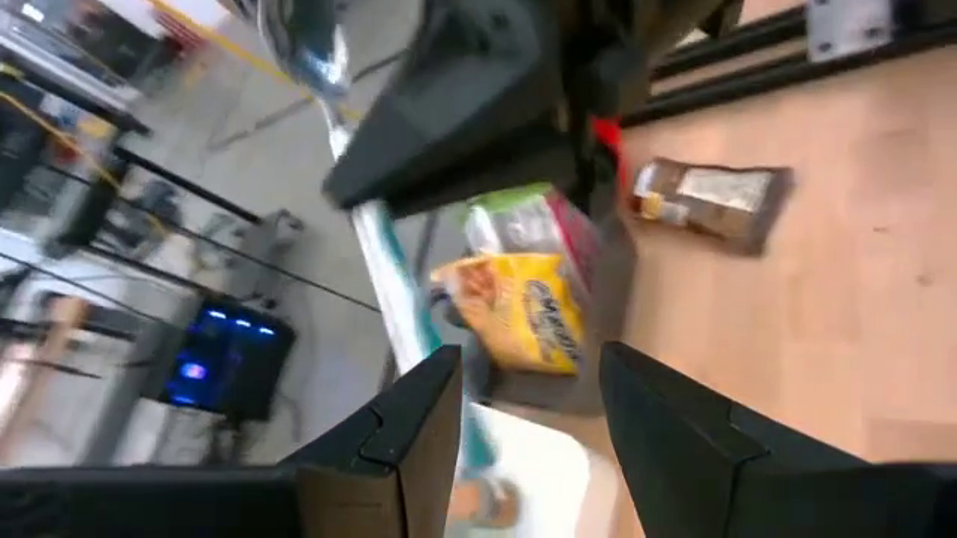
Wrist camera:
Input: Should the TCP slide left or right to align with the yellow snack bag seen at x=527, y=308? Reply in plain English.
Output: The yellow snack bag seen at x=527, y=308? right.
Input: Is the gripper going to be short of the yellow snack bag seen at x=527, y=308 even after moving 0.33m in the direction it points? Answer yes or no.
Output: No.
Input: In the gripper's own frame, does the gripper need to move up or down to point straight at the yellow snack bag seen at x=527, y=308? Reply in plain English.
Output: Move the gripper down.
